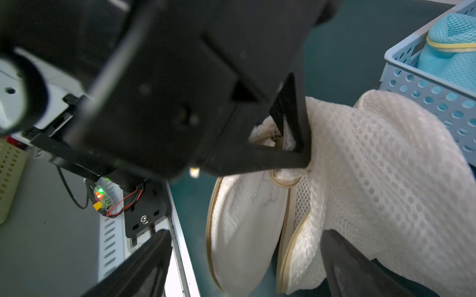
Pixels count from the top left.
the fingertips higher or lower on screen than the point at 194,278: higher
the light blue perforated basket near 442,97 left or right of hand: right
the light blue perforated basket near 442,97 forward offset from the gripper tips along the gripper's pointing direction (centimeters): 15.8
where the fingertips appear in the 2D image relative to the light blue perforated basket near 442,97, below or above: below
